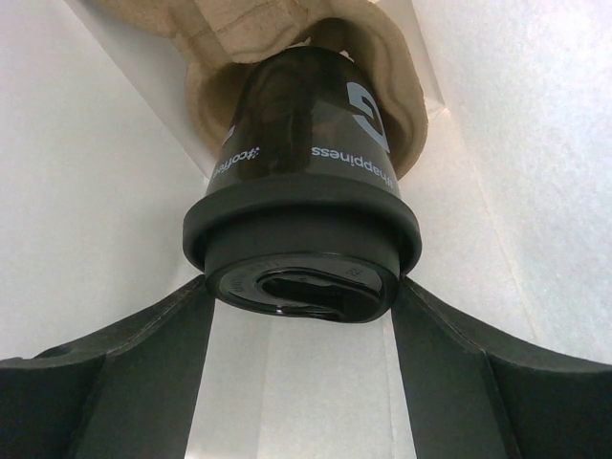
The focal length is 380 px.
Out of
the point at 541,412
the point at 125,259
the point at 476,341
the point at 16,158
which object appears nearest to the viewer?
the point at 541,412

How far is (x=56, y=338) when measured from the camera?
209 millimetres

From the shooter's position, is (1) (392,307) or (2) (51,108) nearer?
(1) (392,307)

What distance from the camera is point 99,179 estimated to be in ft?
0.630

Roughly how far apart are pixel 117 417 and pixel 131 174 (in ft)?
0.516

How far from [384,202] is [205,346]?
0.079 meters

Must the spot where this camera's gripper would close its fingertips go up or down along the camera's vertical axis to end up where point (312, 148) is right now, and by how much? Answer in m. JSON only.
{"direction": "up", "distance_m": 0.047}

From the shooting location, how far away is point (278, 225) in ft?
0.372

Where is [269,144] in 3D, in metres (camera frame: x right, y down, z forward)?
(-0.013, -0.031, 0.131)

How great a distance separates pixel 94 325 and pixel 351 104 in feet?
0.627

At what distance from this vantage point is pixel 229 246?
0.387 ft

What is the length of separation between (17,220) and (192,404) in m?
0.134

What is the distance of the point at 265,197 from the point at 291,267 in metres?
0.024

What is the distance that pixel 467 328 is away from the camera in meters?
0.089

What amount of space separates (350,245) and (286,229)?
20 millimetres

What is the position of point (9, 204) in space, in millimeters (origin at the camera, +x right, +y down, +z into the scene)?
(-139, -14, 173)

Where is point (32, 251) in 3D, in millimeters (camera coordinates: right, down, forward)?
(-137, 9, 186)

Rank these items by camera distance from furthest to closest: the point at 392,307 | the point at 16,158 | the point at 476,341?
the point at 16,158 > the point at 392,307 > the point at 476,341

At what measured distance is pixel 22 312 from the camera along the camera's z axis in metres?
0.193

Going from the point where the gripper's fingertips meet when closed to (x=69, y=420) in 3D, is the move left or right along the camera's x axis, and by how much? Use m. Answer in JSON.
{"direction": "left", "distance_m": 0.036}

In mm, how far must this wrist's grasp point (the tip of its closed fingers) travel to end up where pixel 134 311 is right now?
137

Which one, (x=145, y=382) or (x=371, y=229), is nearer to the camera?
(x=145, y=382)

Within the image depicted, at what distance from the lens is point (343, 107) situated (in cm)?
14.5

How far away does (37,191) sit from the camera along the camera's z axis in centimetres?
17.8

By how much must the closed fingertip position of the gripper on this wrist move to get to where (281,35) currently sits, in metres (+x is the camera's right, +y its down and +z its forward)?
(-0.010, -0.110, 0.023)

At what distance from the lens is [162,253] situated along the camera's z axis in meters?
0.229

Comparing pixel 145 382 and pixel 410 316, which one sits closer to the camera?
pixel 145 382
